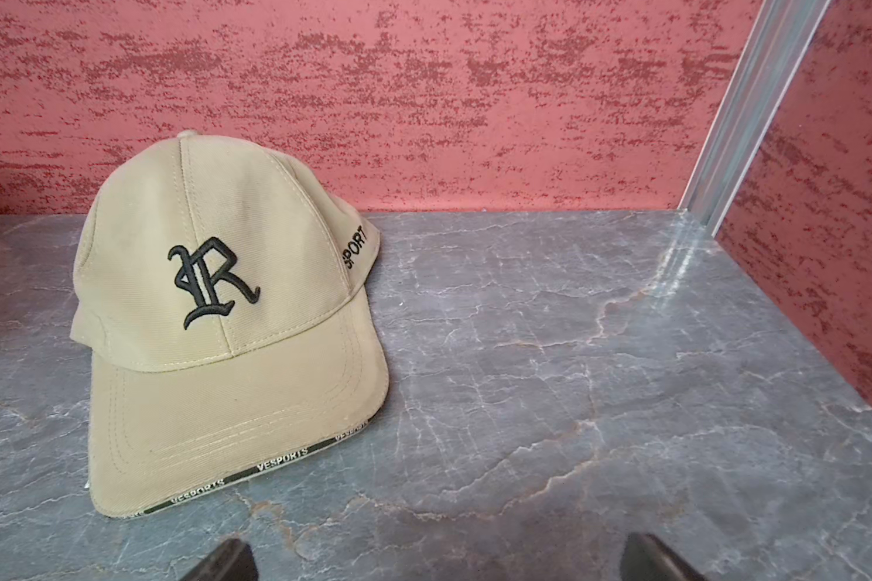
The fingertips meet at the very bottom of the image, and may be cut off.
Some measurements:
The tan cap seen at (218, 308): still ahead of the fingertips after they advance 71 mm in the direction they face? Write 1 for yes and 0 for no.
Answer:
1
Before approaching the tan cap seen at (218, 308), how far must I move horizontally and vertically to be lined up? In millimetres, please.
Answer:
Left 121 mm, up 3 mm.
